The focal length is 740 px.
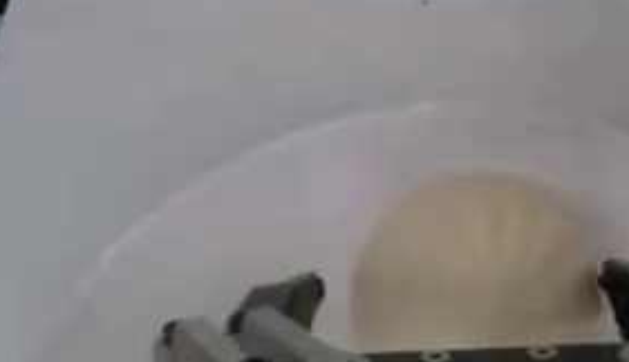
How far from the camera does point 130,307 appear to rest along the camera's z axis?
0.256 meters

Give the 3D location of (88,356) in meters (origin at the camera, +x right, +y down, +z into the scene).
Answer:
(-0.071, 0.056, 0.256)

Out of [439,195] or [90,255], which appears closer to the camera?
[439,195]

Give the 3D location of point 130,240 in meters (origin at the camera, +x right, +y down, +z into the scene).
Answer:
(-0.058, 0.018, 0.253)

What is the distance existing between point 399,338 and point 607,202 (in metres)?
0.084

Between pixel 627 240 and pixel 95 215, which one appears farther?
pixel 95 215

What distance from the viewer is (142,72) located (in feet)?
0.944

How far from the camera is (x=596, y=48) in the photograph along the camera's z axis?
10.46 inches

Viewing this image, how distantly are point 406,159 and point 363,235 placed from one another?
0.098ft

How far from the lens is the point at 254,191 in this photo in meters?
0.252

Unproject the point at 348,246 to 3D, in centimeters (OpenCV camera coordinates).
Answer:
(1.3, 2.2, 25.6)

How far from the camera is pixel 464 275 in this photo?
0.234 m

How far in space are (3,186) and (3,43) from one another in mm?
55

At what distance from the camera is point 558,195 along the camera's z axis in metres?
0.242

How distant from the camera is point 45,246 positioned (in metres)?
0.283

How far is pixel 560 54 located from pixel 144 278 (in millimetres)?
168

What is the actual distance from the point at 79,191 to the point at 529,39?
0.176 meters

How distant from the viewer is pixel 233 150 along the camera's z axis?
0.916 feet

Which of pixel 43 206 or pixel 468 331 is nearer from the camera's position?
pixel 468 331

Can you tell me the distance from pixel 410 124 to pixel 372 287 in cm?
5.6

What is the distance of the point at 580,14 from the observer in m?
0.269
